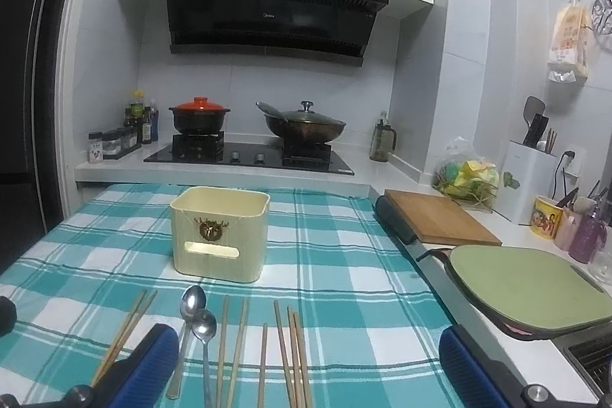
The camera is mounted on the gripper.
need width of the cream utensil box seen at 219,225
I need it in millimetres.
160
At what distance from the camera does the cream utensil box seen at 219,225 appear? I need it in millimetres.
484
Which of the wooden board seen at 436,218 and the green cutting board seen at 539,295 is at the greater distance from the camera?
wooden board
